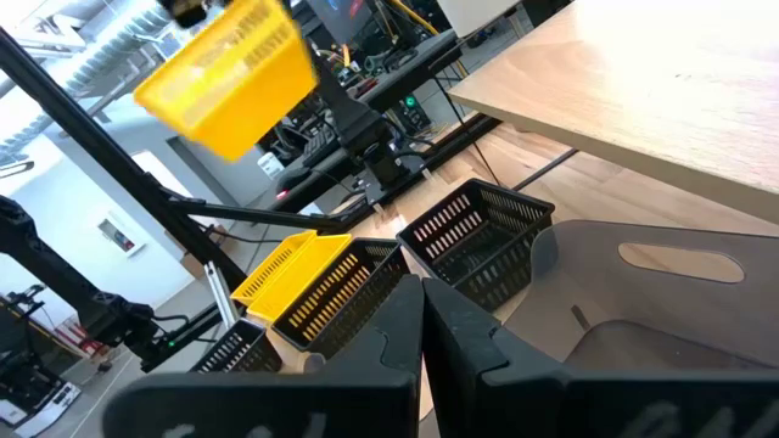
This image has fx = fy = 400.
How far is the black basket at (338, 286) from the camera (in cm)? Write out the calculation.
Real span ~ 16.9 cm
Edges: (296, 345), (397, 245)
Span in the image = sqrt((397 - 296)**2 + (345 - 245)**2) = 142 px
Depth = focal length * real span / span in the image = 400 * 16.9 / 142 = 47.6 cm
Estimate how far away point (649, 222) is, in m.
0.326
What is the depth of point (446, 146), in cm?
74.0
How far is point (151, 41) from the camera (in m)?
3.689
